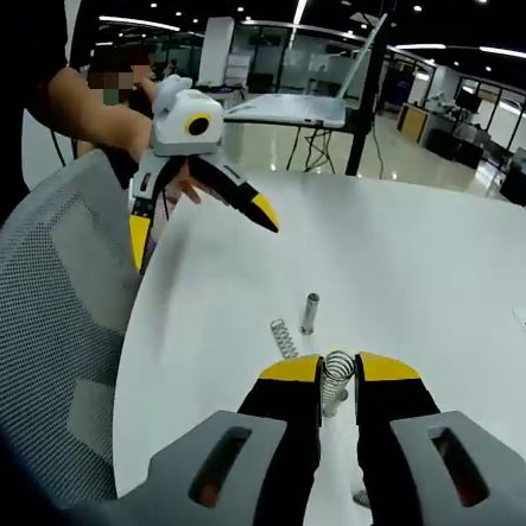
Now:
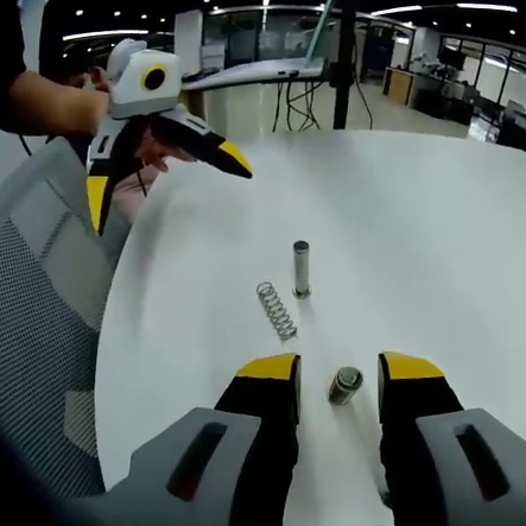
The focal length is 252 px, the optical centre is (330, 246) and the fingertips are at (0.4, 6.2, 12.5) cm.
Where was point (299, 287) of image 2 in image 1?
[305, 326]
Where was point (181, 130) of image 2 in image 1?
[217, 174]
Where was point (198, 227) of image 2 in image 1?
[221, 263]
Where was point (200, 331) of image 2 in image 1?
[218, 355]
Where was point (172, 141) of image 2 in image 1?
[208, 183]
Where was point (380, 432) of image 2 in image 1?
[357, 434]
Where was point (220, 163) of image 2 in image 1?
[250, 213]
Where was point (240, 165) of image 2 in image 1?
[268, 219]
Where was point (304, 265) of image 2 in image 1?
[312, 312]
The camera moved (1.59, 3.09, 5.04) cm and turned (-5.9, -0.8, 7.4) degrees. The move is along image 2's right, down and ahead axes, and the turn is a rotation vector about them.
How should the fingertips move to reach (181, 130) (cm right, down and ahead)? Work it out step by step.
Match in image 1: (217, 174)
Lens distortion: too large to triangulate
Depth ≈ 19.7 cm
Right of the camera ≈ -14.7 cm
Down from the camera ≈ -11.5 cm
From the fingertips = (right, down, depth) − fingertips = (-14.7, -11.5, 19.7) − (0.4, 6.2, 12.5) = (-15.1, -17.7, 7.2) cm
Is that point where the fingertips would close? no
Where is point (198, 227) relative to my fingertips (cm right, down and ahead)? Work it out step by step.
Match in image 1: (221, 263)
Lens distortion: too large to triangulate
Depth ≈ 27.8 cm
Right of the camera ≈ -16.1 cm
Down from the camera ≈ -2.4 cm
From the fingertips = (right, down, depth) − fingertips = (-16.1, -2.4, 27.8) − (0.4, 6.2, 12.5) = (-16.5, -8.6, 15.3) cm
Is that point where the fingertips would close? no
